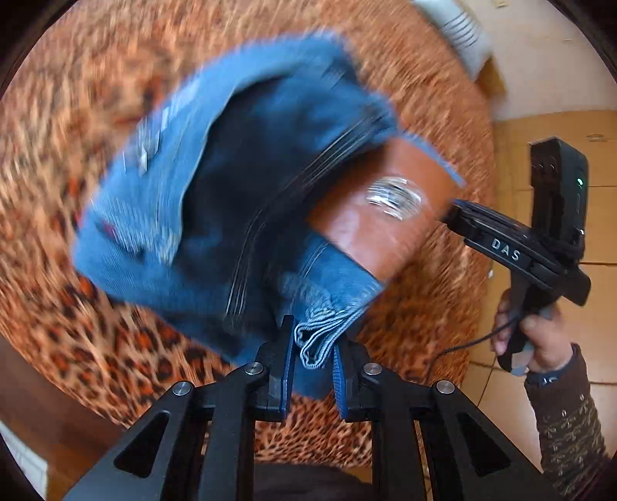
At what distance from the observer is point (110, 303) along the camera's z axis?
0.440 feet

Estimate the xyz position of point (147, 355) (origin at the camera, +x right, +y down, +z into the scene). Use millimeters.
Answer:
(-130, 79, 148)

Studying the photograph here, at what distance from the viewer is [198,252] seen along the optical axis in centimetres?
8.2

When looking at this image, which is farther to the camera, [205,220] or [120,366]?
[120,366]

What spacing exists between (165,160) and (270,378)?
83 millimetres

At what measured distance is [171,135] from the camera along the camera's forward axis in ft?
0.22

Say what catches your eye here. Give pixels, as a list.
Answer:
- leopard-print bedspread [69, 115]

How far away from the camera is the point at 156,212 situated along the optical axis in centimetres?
7.2

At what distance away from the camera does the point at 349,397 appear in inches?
2.49

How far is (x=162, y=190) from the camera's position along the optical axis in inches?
2.78

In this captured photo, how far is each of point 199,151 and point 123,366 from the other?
0.18 m

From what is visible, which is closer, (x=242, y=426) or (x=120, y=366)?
(x=242, y=426)

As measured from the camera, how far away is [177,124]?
0.07 metres

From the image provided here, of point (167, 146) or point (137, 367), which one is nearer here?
point (167, 146)

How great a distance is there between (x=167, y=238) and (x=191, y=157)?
31 mm

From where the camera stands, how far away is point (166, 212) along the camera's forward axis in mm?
73

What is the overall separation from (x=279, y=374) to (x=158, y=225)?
6.7cm

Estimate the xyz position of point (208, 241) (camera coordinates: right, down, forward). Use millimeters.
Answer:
(-37, -6, 83)
